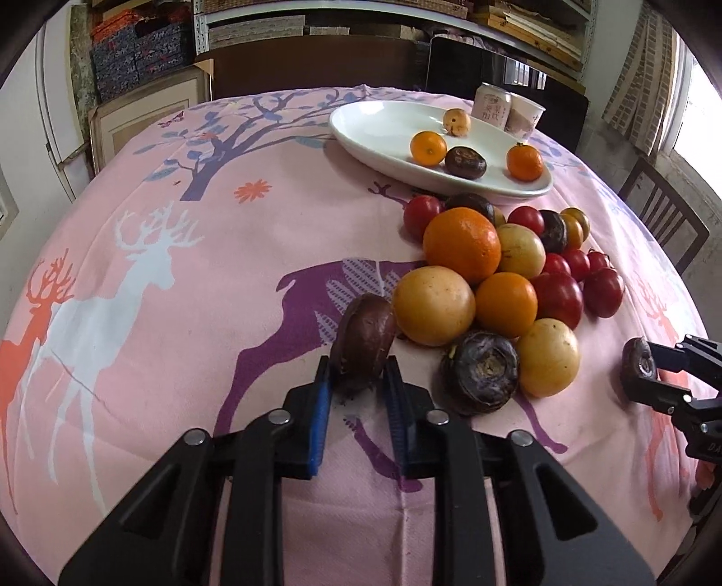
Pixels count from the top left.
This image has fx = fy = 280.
What depth does the camera see point column 448, row 359 at? Answer in cm. Digits only. Answer: 11.8
What depth does the camera see point column 205, row 193 at? Answer in cm. Digits only. Answer: 21.1
What depth does the camera see point column 410, row 351 at? Answer in cm. Digits only. Answer: 13.9
What depth does the camera see point column 563, row 142 at? Answer in cm. Digits only. Answer: 101.6
What depth does the camera see point column 265, row 483 at? Answer in cm. Digits only. Answer: 5.2
What depth does the camera see point column 251, row 203 at? Answer in cm. Digits only. Answer: 20.2
is point column 466, row 101 closer than 100 centimeters to the camera Answer: yes
